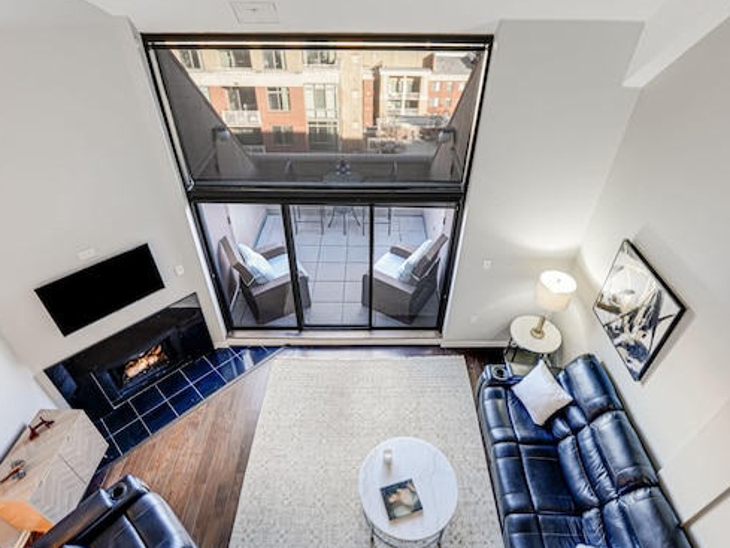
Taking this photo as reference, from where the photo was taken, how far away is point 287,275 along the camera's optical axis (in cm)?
529

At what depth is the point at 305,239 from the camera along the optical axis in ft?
18.6

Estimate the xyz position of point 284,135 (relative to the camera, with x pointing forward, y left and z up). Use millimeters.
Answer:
(3944, 748, 1299)

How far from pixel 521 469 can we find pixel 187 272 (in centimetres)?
379

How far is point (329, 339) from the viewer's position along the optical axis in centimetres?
539

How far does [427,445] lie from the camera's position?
3.84 m

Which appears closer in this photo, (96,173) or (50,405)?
(96,173)

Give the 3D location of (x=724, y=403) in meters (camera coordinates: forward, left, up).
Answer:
(2.57, -2.21, -0.79)

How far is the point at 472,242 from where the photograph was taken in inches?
173

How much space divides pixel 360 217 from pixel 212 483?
312 centimetres

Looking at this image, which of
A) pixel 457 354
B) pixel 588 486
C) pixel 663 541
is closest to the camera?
pixel 663 541

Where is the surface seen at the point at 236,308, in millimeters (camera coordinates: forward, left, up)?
(5470, 1630, -432)

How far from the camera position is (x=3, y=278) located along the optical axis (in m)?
3.49

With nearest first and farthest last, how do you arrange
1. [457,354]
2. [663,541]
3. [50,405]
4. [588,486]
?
1. [663,541]
2. [588,486]
3. [50,405]
4. [457,354]

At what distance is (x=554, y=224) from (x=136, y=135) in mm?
3977

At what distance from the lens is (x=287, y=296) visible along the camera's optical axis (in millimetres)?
5434

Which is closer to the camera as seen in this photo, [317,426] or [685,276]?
[685,276]

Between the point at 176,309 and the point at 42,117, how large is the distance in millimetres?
2249

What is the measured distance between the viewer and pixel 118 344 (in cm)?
444

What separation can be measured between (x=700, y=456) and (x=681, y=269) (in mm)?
1231

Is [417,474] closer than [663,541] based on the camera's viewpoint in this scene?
No

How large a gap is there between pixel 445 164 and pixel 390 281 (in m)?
1.67

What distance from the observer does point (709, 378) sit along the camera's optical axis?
2.71m
